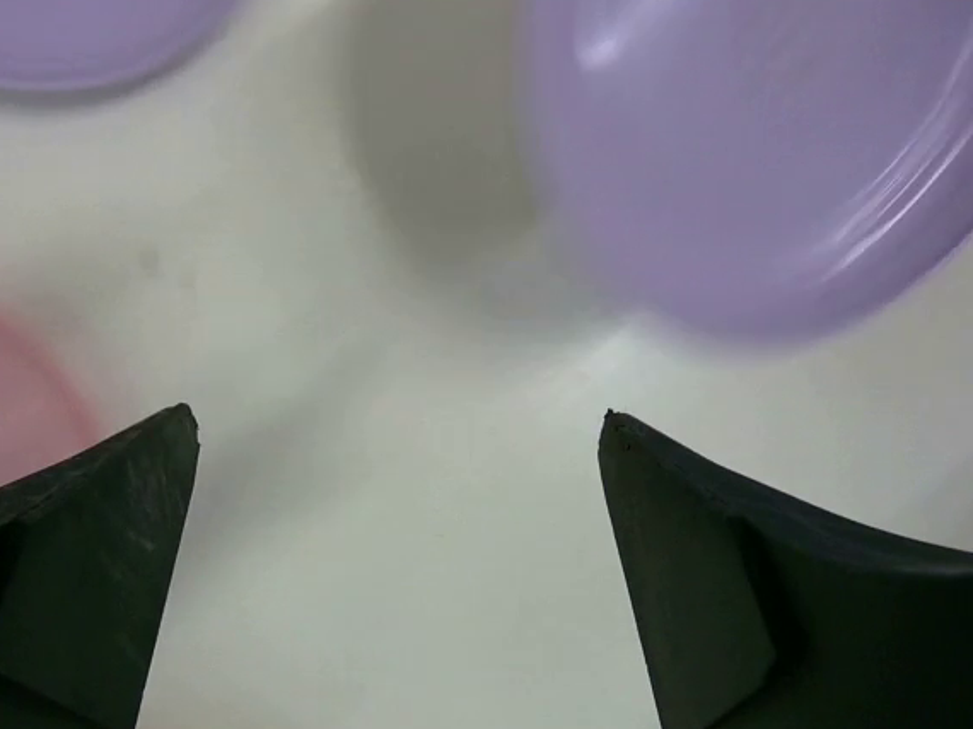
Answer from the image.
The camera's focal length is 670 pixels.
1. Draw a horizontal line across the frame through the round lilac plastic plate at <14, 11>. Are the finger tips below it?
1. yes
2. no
1
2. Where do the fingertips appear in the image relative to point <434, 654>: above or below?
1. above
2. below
1
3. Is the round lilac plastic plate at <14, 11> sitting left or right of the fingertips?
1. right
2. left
2
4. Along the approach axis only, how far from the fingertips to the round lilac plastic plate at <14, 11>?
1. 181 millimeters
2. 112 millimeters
1
